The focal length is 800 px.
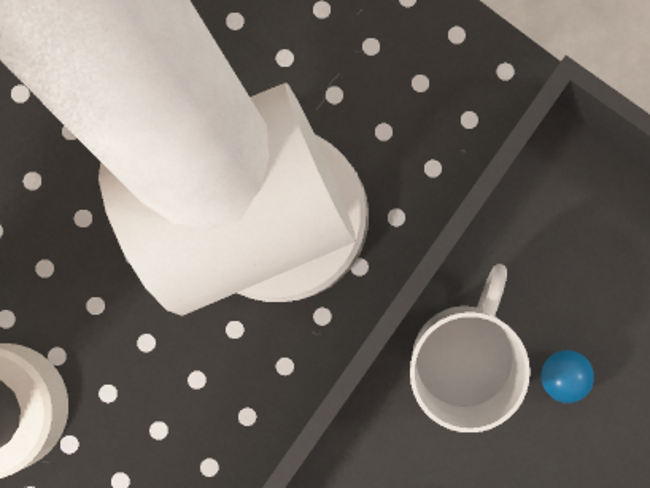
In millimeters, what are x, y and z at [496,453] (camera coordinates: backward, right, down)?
(-608, 133, 164)

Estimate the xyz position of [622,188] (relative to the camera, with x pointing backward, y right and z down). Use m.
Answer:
(-0.601, 0.233, -0.044)

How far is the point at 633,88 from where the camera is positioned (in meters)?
1.216

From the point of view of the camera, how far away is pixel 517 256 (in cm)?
61.0

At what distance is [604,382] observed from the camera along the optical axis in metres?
0.598

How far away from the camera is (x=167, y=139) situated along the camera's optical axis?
1.202ft

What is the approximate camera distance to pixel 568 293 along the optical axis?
0.604m

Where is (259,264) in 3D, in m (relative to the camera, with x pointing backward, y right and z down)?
(-0.448, -0.034, 0.011)

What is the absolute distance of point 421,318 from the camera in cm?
61.8

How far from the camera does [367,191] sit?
0.629 metres

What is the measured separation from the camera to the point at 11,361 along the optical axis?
2.046 feet

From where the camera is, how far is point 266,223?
43.1 cm
